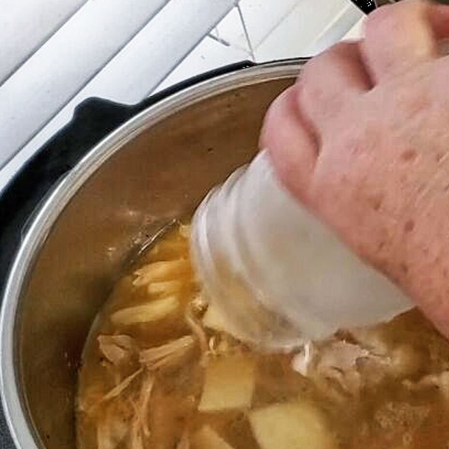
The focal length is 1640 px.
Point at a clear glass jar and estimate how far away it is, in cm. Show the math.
Location: (282, 266)
Edge pixels: (200, 206), (365, 325)
Size in pixels = √((365 − 200)² + (325 − 206)²) = 203 px
Physical size ≈ 7.3 cm
Distance from the camera = focal length × physical size ÷ size in pixels = 1640 × 7.3 ÷ 203 = 59.0 cm
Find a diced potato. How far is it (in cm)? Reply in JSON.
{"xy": [292, 434], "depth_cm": 70.2}
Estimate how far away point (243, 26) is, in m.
0.789
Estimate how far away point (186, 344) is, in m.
0.729
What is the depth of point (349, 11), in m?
0.795
